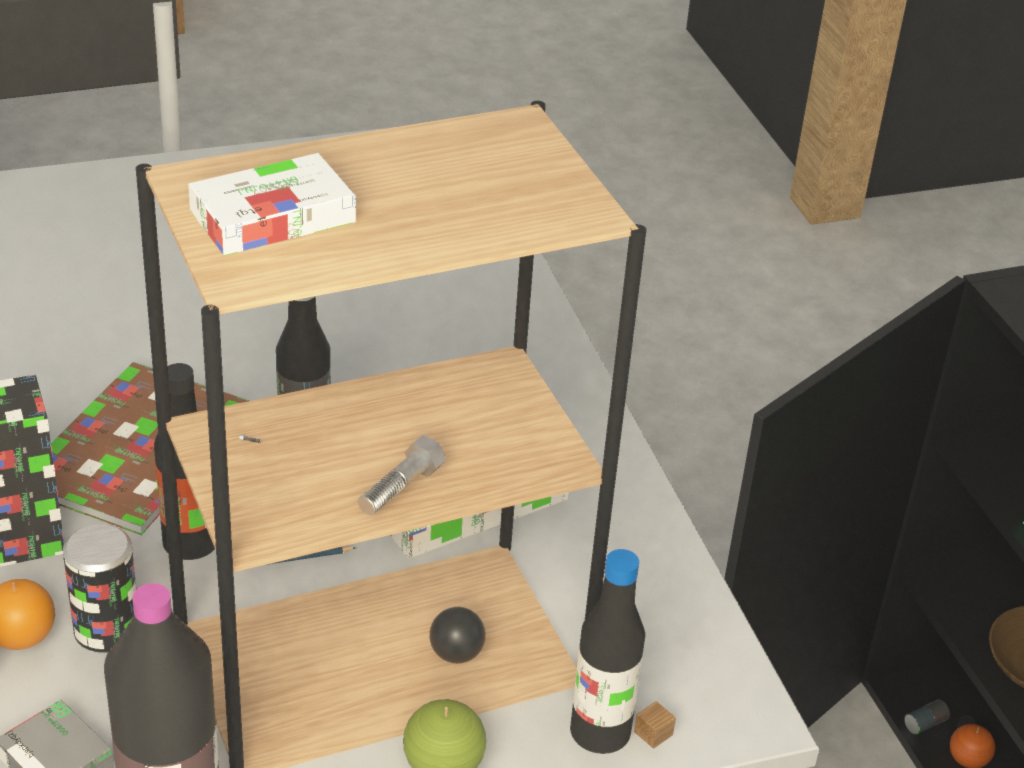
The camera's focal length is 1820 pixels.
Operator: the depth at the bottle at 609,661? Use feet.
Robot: Approximately 5.5 ft.
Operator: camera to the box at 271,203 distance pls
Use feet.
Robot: Approximately 4.7 ft.
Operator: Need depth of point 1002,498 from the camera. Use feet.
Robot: Approximately 7.9 ft.
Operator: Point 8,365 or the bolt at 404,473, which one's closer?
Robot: The bolt at 404,473.
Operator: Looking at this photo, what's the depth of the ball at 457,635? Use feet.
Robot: Approximately 5.9 ft.
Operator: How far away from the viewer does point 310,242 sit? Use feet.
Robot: Approximately 4.7 ft.
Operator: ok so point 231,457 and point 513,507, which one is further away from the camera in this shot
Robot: Point 513,507.
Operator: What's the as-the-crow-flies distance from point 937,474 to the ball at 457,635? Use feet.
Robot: Approximately 3.3 ft.
